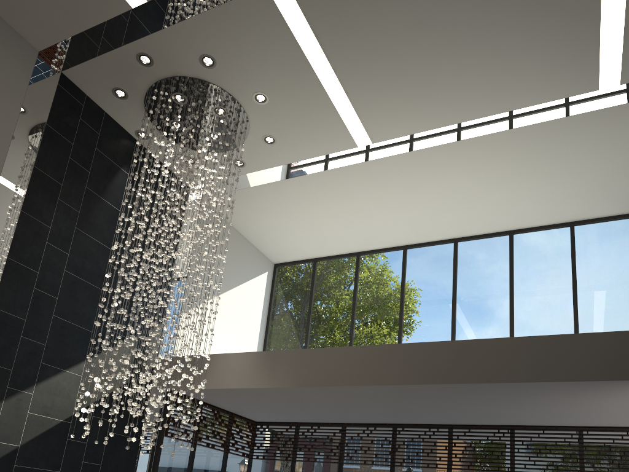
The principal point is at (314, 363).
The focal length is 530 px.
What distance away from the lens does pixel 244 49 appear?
5.61m

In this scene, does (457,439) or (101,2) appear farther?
(457,439)

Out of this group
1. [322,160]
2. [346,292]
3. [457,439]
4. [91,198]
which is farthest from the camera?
[346,292]

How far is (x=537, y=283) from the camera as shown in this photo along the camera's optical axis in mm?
7989

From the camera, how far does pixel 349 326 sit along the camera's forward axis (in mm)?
9216

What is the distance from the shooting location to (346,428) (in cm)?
867

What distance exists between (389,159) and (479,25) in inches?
83.9

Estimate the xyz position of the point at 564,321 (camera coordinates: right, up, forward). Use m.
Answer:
(3.62, 0.61, 7.65)

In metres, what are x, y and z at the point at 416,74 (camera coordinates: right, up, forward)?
(1.10, 3.11, 5.70)

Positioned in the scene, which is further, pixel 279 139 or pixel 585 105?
pixel 279 139

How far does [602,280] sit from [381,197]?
3.40 m

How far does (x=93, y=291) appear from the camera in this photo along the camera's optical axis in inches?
255

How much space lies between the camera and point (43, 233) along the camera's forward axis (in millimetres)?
5888

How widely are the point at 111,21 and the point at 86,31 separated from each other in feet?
1.17

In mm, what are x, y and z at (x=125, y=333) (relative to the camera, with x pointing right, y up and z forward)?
(-2462, 388, 6882)

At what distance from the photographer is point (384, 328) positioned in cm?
890

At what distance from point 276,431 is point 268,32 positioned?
5.89m

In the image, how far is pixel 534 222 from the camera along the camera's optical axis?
812cm

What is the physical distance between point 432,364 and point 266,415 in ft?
11.9

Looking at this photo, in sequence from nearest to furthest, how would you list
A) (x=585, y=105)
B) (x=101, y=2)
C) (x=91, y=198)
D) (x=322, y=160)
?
1. (x=101, y=2)
2. (x=585, y=105)
3. (x=91, y=198)
4. (x=322, y=160)

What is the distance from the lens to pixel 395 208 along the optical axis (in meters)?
8.13

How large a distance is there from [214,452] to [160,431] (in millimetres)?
1321

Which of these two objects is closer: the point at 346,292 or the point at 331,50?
the point at 331,50
